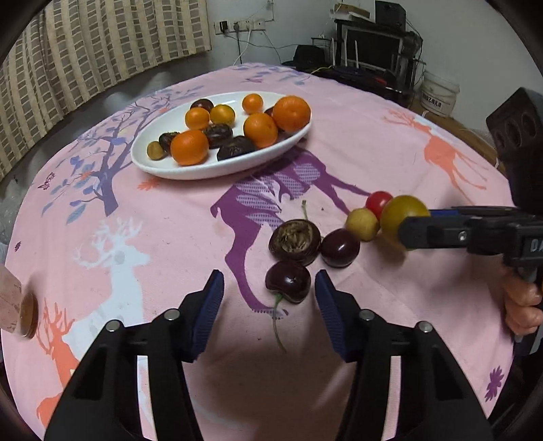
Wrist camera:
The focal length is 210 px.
Measured horizontally, which side edge of the photo is a longer distance from the red tomato at (x=377, y=199): right or left?
Answer:
Left
Is the horizontal gap from the white plate at (x=172, y=121) to the right edge bigger than half the image width?
Answer:
Yes
Which direction, left or right in the image, do you nudge the dark brown round fruit at (x=295, y=241) to move it farther from the red tomato at (x=377, y=199)?
Answer:
Left
If the small yellow fruit at (x=362, y=222) were knocked straight sideways toward the closer of the photo's left and right edges, which edge would it head for, left or right?
Answer:
Right
